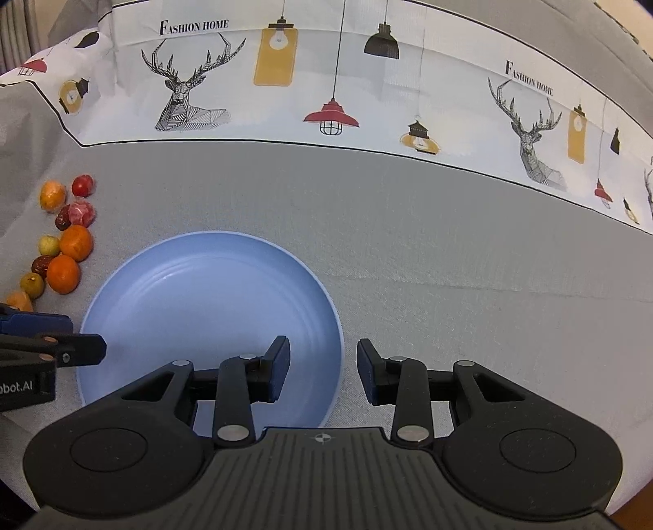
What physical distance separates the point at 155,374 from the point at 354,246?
8.97 inches

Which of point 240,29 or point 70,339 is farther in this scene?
point 240,29

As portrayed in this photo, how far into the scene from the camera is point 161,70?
0.388m

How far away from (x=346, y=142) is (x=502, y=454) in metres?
0.410

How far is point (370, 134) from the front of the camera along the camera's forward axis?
0.408 metres

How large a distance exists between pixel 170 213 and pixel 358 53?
1.220ft

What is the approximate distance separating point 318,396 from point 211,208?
8.50 inches

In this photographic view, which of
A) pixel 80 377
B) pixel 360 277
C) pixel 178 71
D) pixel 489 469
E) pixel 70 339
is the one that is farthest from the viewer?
pixel 178 71

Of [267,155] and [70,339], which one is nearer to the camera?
[70,339]

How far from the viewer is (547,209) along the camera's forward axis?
0.382 metres

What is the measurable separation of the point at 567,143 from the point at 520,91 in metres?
0.159

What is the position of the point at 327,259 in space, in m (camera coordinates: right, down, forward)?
(0.003, -0.012, 0.273)

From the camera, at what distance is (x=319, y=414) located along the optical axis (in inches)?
6.90

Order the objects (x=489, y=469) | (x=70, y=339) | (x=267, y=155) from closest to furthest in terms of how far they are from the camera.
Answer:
(x=489, y=469)
(x=70, y=339)
(x=267, y=155)

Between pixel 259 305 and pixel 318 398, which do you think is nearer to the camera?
pixel 318 398

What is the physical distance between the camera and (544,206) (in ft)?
1.264

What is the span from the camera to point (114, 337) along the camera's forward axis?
0.194m

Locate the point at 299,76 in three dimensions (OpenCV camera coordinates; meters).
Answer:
(-0.039, -0.307, 0.404)

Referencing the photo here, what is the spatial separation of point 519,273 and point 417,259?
5.12 inches

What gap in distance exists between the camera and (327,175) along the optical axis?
346 millimetres

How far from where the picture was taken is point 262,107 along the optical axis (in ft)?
1.338

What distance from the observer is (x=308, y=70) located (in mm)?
402

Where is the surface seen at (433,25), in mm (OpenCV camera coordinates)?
(181, -412, 357)
